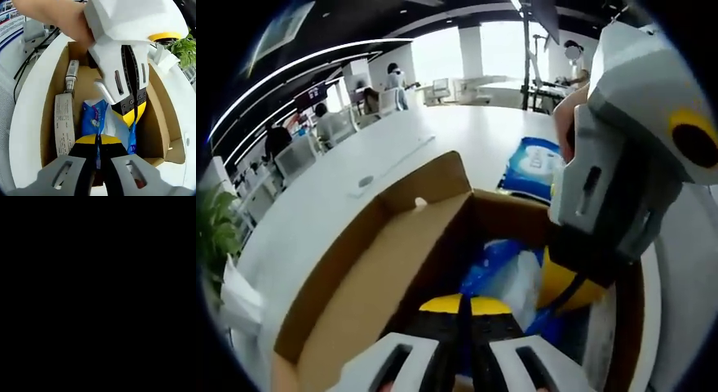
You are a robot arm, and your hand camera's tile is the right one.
> Kindly provide the distance between the spot at (x=377, y=281) and the open brown cardboard shoe box at (x=371, y=282). In millimeters, please.
Around 11 millimeters.
> What's the camera's distance to the white worktop at (x=334, y=192) in millimeters?
Somewhere near 334 millimeters.
> At what distance from the camera does the open brown cardboard shoe box at (x=371, y=282) appear in millimeters?
The camera is 118 millimeters from the open brown cardboard shoe box at (x=371, y=282).
> Taking 60 millimeters as the threshold, is the spot at (x=529, y=245) beyond it from the camera?
Yes
> How far back from the spot at (x=377, y=330) is the spot at (x=465, y=197) along the optical axis in millimeters?
About 65 millimeters further away.
